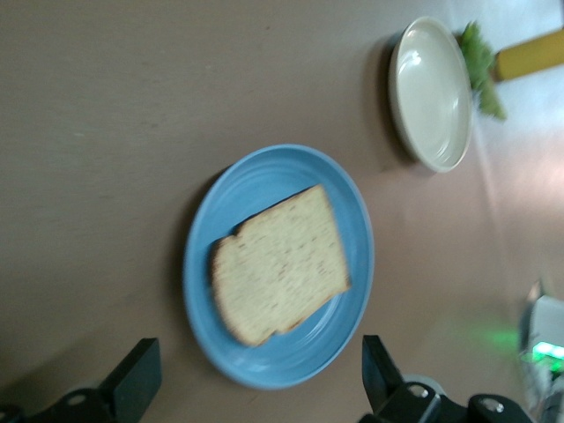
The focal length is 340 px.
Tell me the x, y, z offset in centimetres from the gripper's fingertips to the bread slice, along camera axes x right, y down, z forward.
(0.7, -1.7, 12.5)

